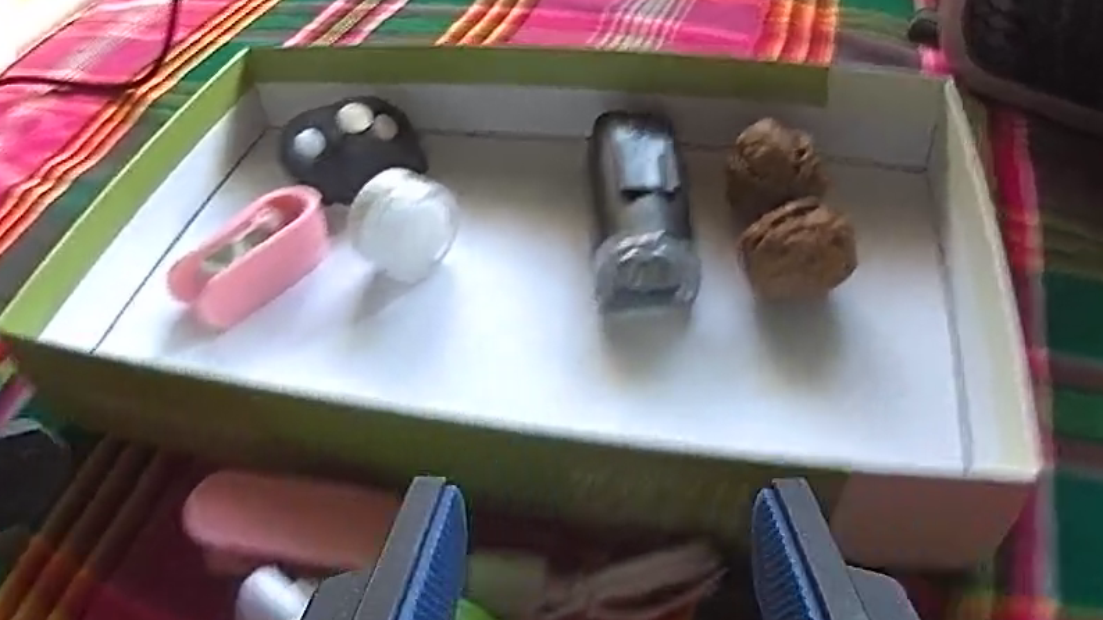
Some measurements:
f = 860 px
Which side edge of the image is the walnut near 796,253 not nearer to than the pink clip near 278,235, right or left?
left
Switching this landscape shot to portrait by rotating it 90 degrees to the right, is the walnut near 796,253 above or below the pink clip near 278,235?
below
